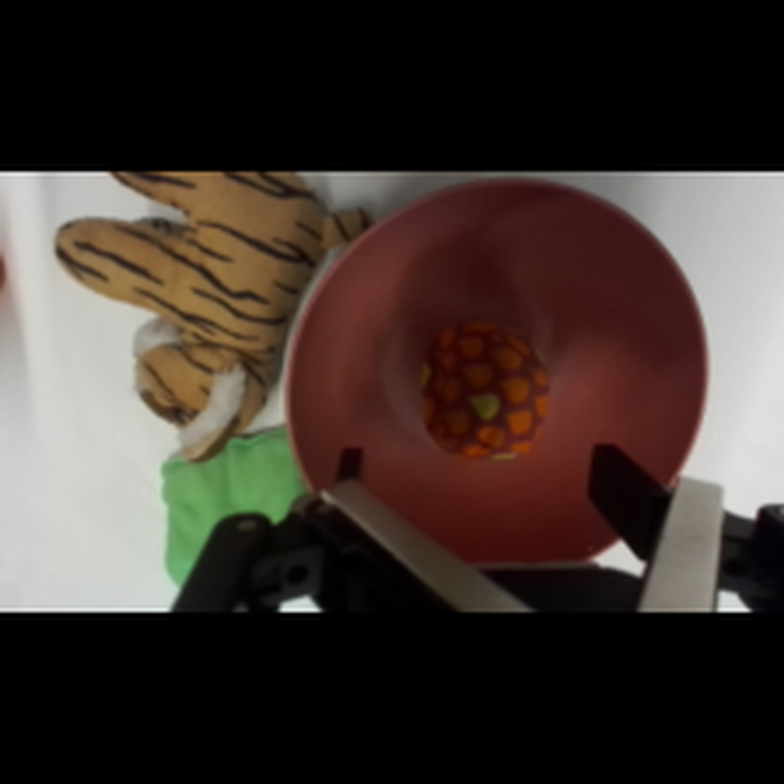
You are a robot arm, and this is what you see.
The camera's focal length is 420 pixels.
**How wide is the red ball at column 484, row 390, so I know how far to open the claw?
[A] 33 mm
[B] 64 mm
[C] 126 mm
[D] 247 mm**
B

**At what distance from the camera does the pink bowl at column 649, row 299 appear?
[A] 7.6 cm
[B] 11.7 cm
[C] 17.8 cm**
C

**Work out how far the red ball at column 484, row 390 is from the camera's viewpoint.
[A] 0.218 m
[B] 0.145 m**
A

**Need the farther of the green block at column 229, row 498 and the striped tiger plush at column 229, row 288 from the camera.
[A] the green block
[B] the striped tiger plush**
A

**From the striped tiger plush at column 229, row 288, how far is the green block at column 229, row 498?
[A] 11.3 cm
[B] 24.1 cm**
A

